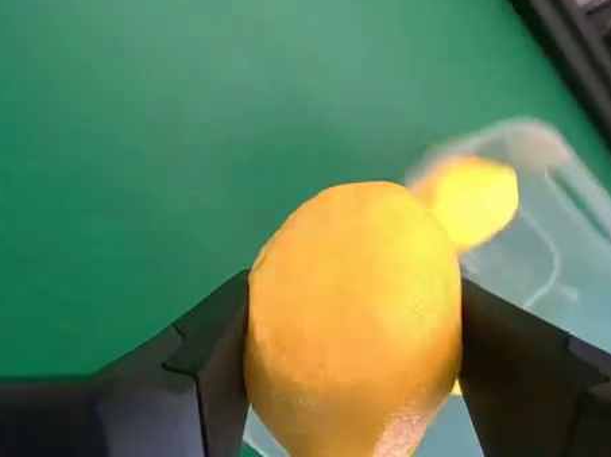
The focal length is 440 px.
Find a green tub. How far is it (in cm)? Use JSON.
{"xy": [575, 260], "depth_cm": 27.8}
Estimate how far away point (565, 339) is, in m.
0.07
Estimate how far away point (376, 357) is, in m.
0.08
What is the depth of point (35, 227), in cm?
26.1
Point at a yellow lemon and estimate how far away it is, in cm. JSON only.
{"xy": [352, 314], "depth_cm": 7.8}
